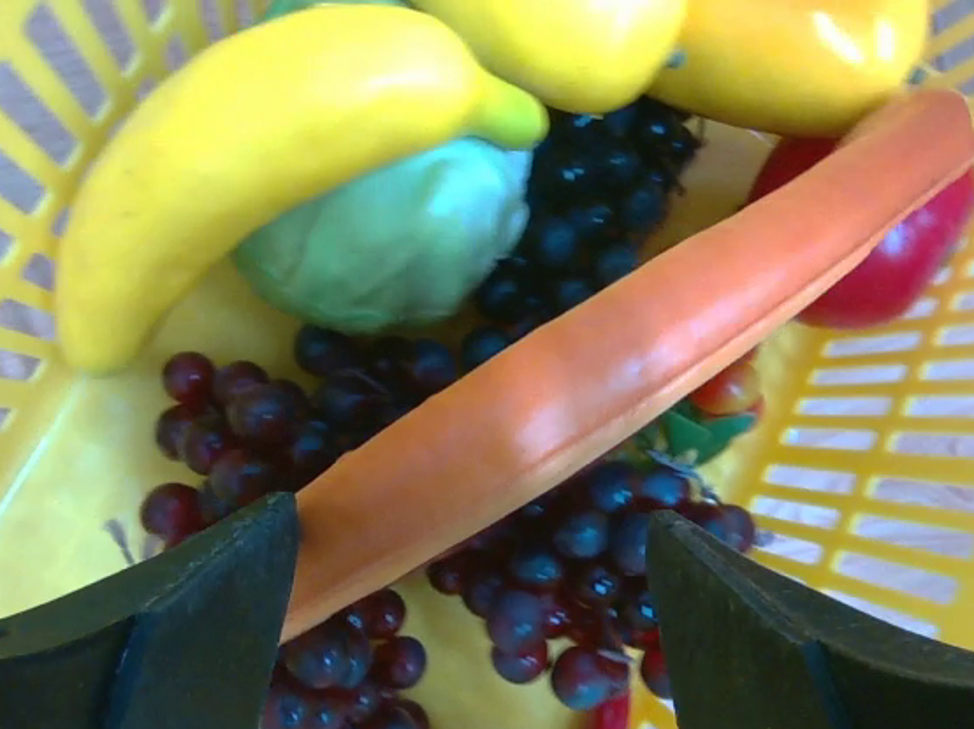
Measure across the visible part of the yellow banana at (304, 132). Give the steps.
True span ≈ 11.5 cm
Opposite edges: (58, 265), (465, 46)
Span in the image = √((465 - 58)² + (265 - 46)²) = 462 px
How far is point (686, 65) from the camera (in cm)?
20.5
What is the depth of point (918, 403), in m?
0.242
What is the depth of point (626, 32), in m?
0.176
